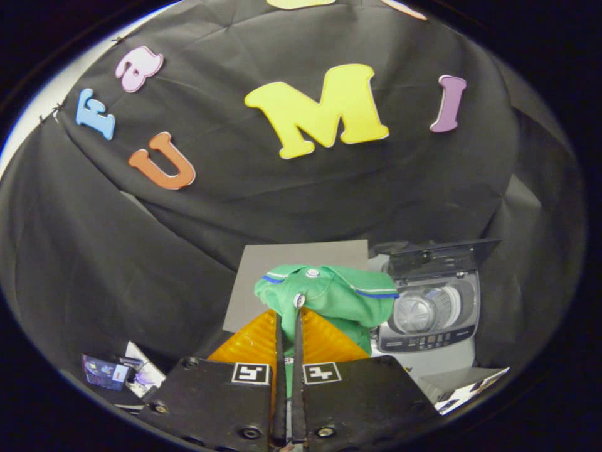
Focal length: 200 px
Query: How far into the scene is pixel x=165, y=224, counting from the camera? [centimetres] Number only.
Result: 98.0
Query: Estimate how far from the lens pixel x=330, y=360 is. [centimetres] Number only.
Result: 7.6
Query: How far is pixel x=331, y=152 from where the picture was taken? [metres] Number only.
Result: 0.630
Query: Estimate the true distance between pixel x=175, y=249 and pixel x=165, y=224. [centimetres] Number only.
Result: 18.5
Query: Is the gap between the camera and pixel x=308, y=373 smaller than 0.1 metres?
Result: Yes
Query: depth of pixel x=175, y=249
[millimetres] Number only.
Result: 1034
